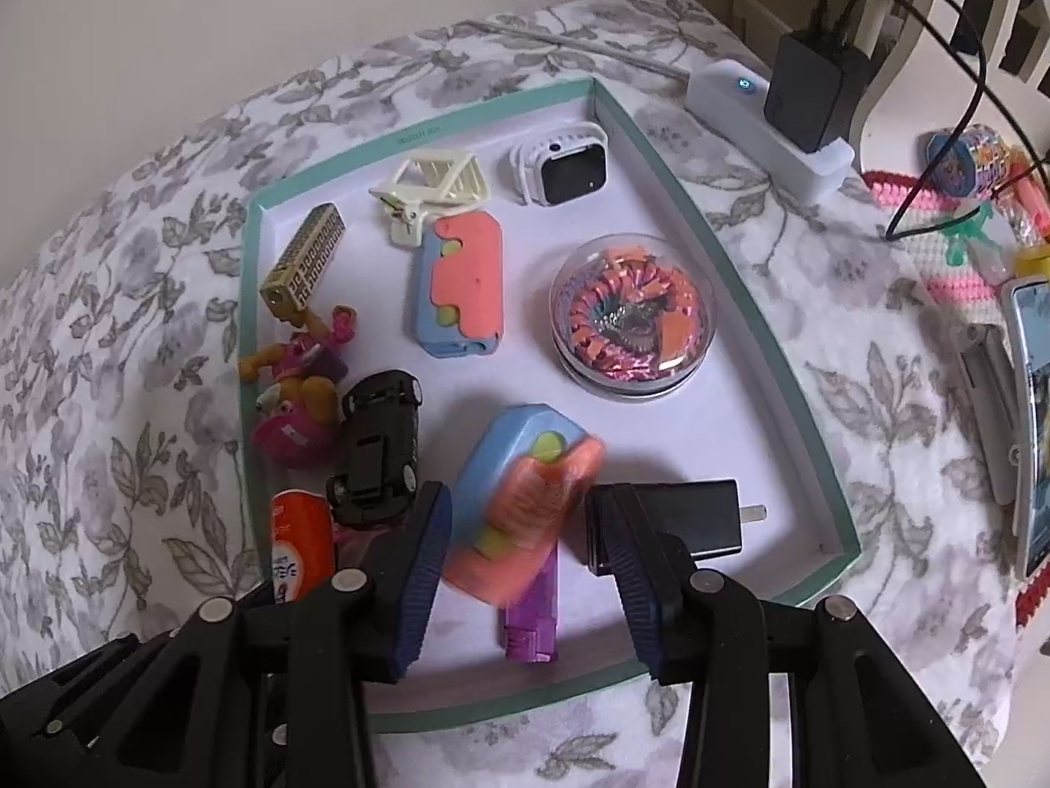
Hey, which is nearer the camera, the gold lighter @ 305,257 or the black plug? The black plug.
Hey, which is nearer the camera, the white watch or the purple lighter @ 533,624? The purple lighter.
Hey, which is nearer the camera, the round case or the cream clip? The round case.
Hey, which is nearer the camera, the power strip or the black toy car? The black toy car.
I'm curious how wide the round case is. 66 millimetres.
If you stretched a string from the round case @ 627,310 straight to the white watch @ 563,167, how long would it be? 87 millimetres.
